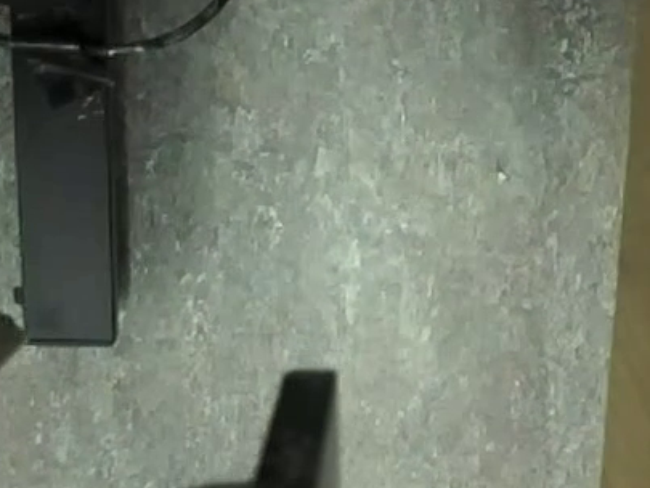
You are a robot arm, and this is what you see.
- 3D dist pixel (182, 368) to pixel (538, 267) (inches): 12.7
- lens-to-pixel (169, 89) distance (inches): 38.9
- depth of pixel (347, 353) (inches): 40.4
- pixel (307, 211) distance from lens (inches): 39.5
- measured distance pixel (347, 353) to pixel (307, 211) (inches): 5.2
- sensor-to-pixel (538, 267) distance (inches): 39.2
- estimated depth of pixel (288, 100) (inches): 38.7
